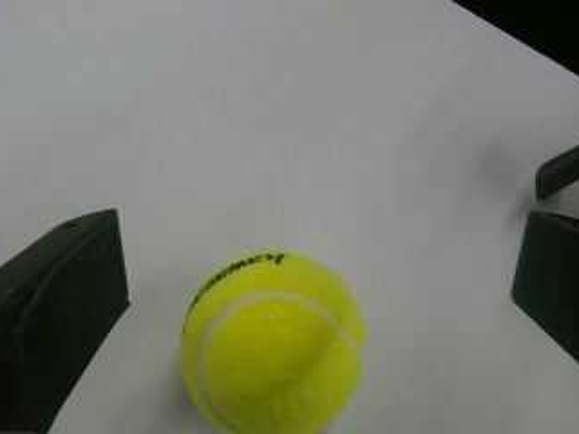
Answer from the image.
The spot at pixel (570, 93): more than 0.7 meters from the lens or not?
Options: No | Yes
No
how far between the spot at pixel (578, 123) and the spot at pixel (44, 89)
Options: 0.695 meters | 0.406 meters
0.406 meters
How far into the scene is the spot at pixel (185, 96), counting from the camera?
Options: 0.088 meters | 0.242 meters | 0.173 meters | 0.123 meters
0.242 meters
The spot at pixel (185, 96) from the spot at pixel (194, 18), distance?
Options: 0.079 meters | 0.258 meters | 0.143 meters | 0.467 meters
0.079 meters
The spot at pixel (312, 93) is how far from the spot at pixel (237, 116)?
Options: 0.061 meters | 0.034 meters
0.061 meters
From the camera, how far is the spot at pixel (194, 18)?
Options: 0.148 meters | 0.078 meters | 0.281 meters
0.281 meters
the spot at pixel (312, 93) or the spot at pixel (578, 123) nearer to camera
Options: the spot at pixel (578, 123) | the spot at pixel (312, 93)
the spot at pixel (312, 93)
